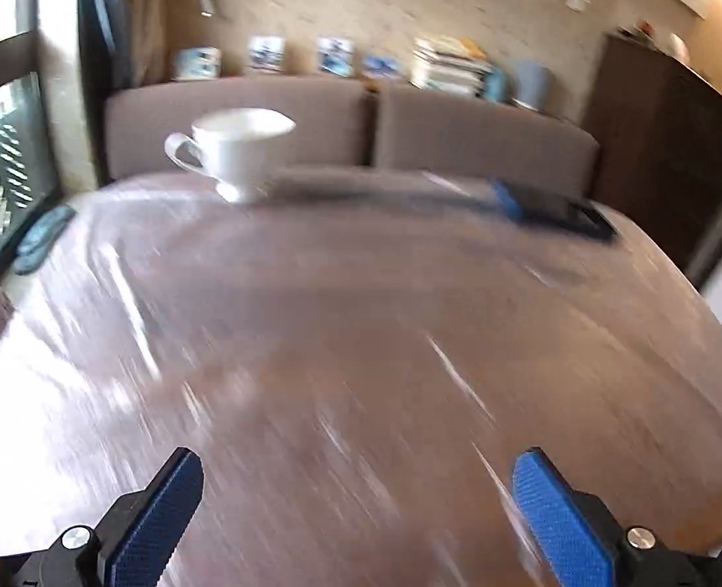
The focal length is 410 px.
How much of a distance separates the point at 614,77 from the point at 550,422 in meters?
1.858

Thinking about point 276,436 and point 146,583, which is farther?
point 276,436

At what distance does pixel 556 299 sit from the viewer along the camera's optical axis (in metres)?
0.302

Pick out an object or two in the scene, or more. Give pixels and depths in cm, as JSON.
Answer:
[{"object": "white cup", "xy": [234, 149], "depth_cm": 30.1}, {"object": "brown sofa", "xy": [425, 123], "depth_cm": 133.0}, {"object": "dark cabinet", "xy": [661, 137], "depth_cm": 121.8}, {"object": "round wooden table", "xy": [332, 347], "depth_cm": 23.3}]

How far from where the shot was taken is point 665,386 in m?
0.244

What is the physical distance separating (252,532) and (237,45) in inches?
64.82

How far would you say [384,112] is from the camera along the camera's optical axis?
131.5 centimetres

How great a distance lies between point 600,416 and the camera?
0.712 feet

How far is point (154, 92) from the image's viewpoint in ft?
3.736

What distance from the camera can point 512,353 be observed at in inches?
9.81

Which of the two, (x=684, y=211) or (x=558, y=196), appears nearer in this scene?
(x=558, y=196)

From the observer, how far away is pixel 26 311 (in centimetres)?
22.2

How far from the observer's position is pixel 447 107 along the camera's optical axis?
1.302 meters

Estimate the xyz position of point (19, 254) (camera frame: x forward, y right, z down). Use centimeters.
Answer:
(93.6, -107.1, -17.2)

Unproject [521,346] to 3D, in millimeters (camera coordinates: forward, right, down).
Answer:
(255, 108, 33)

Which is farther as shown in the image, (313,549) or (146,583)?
(313,549)

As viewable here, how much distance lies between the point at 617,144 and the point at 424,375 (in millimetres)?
1737

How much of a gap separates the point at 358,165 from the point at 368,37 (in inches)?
22.27
